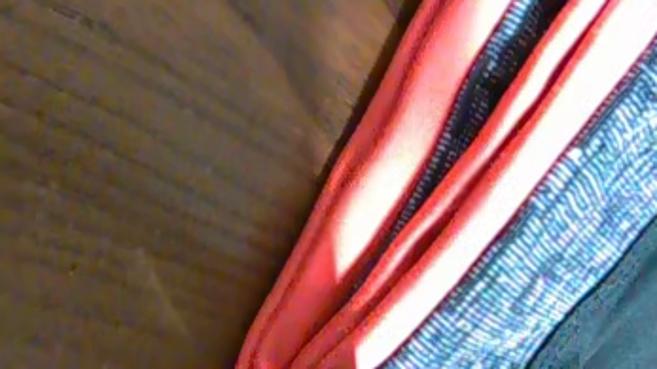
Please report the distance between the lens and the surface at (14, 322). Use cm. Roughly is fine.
7
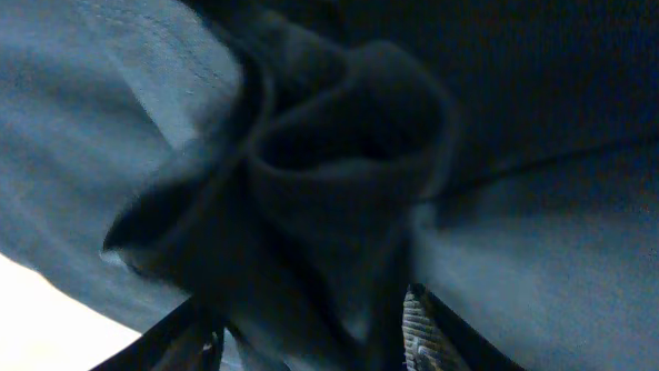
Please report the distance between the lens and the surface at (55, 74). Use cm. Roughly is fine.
12
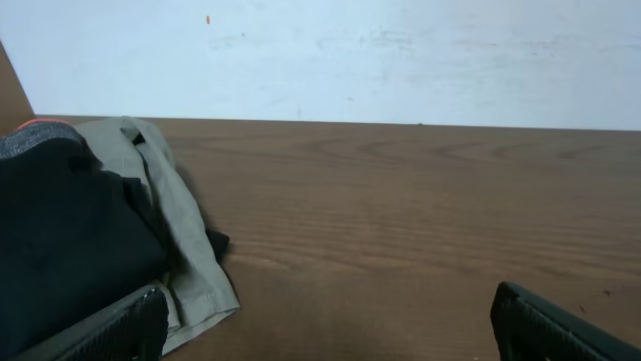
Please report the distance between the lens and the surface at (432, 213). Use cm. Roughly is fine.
39
